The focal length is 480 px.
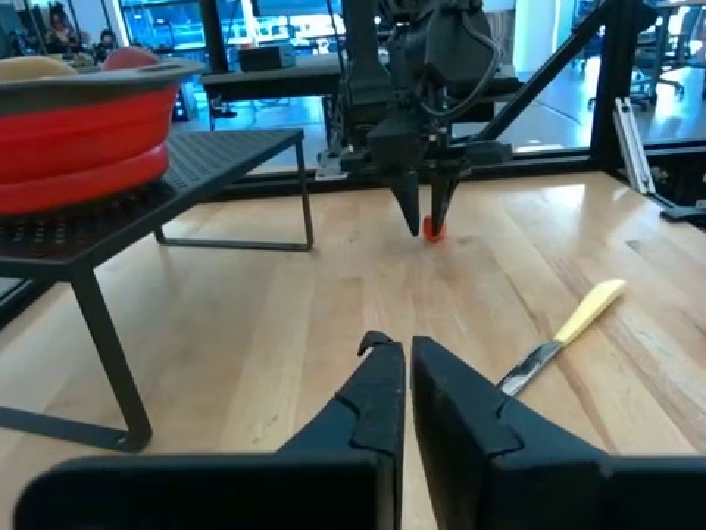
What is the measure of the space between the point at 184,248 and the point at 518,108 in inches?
20.24

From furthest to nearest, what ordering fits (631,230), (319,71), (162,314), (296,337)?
(319,71), (631,230), (162,314), (296,337)

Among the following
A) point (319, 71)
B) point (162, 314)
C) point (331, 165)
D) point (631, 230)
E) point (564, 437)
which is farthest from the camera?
point (319, 71)

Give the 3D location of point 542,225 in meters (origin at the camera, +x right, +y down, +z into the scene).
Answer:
(0.226, -0.046, 0.566)

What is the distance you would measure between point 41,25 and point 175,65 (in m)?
5.16

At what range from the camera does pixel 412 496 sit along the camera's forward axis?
0.26 m

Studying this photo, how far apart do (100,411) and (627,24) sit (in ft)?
2.50

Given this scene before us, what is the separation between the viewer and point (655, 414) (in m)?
0.29

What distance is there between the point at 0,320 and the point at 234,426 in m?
0.30

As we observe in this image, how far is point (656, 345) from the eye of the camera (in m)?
0.35

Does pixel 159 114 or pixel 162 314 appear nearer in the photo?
pixel 159 114

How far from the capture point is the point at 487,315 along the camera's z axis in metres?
0.41

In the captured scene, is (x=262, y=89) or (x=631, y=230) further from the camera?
(x=262, y=89)

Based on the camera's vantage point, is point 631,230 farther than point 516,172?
No

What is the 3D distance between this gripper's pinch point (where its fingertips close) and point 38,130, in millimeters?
244

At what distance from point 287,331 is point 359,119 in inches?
15.78

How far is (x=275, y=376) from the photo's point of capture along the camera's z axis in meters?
0.36

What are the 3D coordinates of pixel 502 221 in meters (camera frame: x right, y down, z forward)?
(0.184, -0.053, 0.586)

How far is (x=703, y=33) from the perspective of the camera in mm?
4351

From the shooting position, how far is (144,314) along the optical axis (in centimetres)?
46.1

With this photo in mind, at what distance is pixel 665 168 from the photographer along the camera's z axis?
2.419 feet

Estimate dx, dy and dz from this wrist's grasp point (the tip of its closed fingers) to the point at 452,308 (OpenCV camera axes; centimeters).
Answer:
(7.6, 1.8, 31.1)

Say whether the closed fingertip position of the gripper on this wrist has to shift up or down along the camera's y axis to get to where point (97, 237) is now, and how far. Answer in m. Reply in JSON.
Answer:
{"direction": "up", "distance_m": 0.035}

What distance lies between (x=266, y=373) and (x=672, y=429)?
271 millimetres

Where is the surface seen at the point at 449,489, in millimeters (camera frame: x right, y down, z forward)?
(15, 36, 75)

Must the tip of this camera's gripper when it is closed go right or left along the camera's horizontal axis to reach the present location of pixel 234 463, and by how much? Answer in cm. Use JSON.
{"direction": "left", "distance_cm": 2.0}

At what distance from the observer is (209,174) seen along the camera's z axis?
369mm
